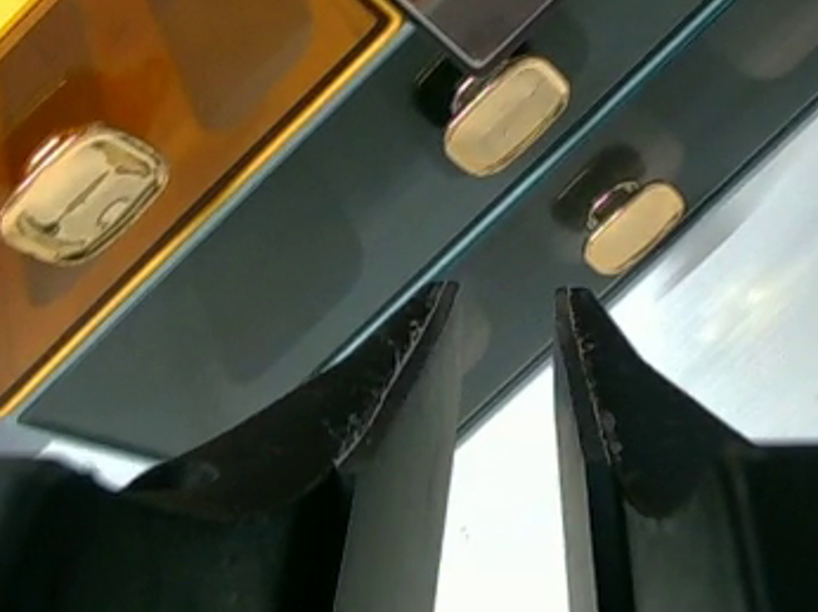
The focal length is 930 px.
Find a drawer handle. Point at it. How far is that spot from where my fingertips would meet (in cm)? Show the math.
Where the fingertips would meet: at (506, 304), depth ≈ 14.9 cm
Drawer handle: at (91, 178), depth ≈ 21.3 cm
Ahead = object depth − fingertip depth = 21.3 − 14.9 = 6.4 cm
Right of the fingertips ≈ -9.9 cm
Down from the fingertips ≈ -2.2 cm
Straight-line distance = √(ahead² + right² + down²) = √(6.4² + (-9.9)² + (-2.2)²) = 12.0 cm
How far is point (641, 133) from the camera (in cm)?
31.4
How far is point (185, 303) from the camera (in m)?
0.26
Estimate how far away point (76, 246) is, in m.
0.22
